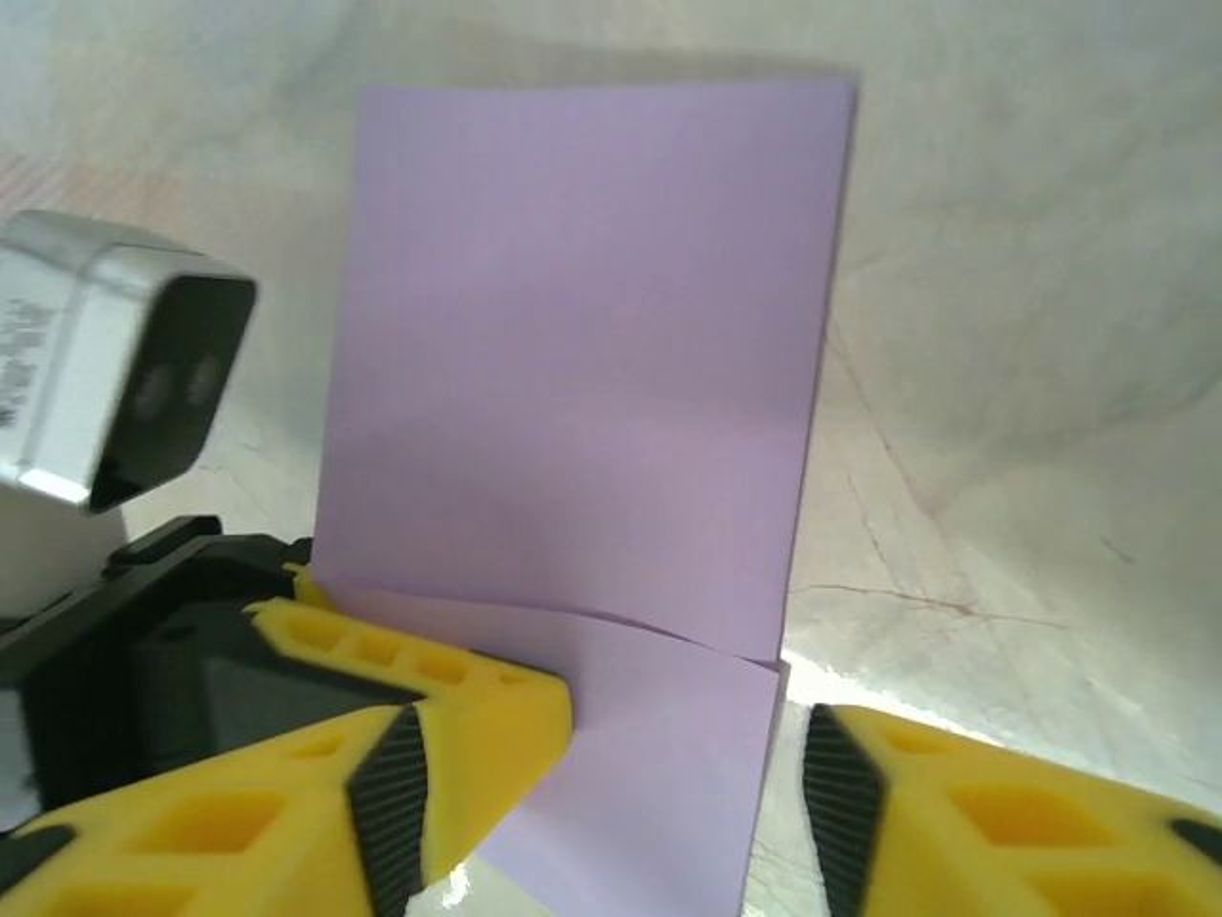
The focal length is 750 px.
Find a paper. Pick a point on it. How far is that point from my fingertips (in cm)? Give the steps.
Where the fingertips would meet: at (614, 744), depth ~ 9.3 cm
Paper: at (587, 272), depth ~ 16.0 cm
Ahead = object depth - fingertip depth = 16.0 - 9.3 = 6.7 cm
Right of the fingertips ~ -0.5 cm
Down from the fingertips ~ -7.5 cm
Distance = sqrt(ahead**2 + right**2 + down**2) = sqrt(6.7**2 + (-0.5)**2 + (-7.5)**2) = 10.1 cm
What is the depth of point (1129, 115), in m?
0.097
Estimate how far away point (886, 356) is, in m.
0.122
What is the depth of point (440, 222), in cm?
18.8
